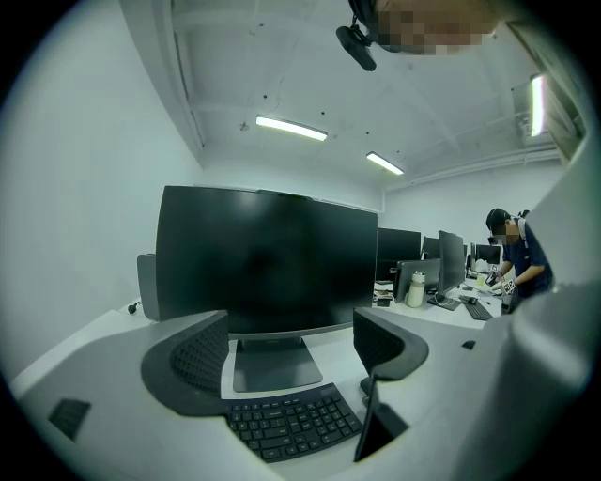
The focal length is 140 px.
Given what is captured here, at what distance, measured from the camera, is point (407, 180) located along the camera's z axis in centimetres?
345.7

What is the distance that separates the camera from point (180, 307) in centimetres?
22.6

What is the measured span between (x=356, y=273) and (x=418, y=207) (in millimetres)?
4449

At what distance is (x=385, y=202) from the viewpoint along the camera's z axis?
4.249 m

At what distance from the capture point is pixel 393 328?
52 mm

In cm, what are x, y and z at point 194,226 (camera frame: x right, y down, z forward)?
(-20.6, -2.8, 24.1)

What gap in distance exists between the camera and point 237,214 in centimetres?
26.8

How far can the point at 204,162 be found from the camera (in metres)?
2.711

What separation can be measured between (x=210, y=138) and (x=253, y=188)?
1723 mm

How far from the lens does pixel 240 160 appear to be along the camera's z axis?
2978 mm

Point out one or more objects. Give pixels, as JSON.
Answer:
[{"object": "keyboard", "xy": [291, 424]}]

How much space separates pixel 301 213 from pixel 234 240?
15.2cm

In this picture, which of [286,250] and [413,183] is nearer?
[286,250]

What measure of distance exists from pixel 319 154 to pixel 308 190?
3.387ft

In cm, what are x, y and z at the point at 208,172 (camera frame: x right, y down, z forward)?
(-209.3, -159.1, 276.7)

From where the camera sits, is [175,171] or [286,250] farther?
[175,171]

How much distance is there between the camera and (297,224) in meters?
0.304

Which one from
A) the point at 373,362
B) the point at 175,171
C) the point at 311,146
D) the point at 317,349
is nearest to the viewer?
the point at 373,362
